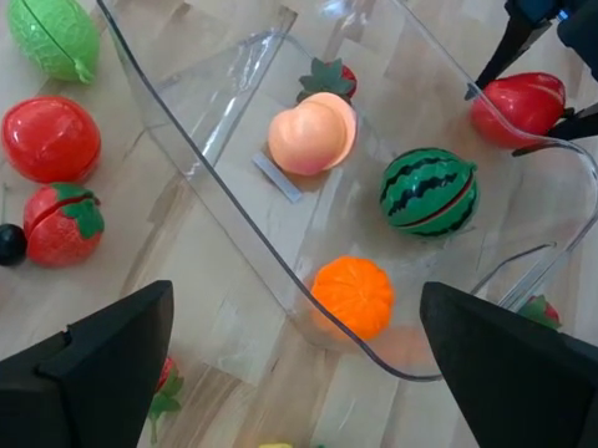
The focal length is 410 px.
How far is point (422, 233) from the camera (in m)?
0.261
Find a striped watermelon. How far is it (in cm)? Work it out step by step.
Pixel: (429, 191)
Endpoints: (429, 148), (429, 235)
Size in the image = 235 − 148 = 87 px
True size ≈ 5.5 cm
Depth = focal length × true size ÷ size in the image = 410 × 5.5 ÷ 87 = 25.9 cm
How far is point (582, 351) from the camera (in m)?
0.067
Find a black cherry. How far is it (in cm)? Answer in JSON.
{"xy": [3, 243], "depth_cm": 22.6}
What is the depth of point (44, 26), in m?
0.242
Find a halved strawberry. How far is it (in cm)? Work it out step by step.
Pixel: (62, 224)
Endpoints: (63, 183), (63, 266)
Size in the image = 266 − 183 = 83 px
True size ≈ 4.7 cm
Depth = focal length × true size ÷ size in the image = 410 × 4.7 ÷ 83 = 23.2 cm
